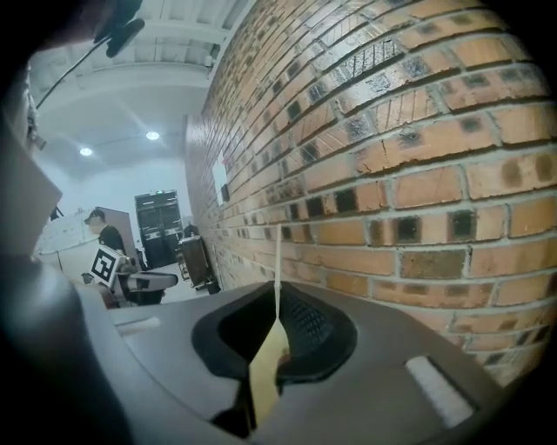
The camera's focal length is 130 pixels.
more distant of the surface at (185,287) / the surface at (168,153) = The surface at (168,153)
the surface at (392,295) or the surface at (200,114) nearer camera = The surface at (392,295)
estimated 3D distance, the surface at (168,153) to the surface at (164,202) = 206.3 cm
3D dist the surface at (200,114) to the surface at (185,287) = 337.1 cm
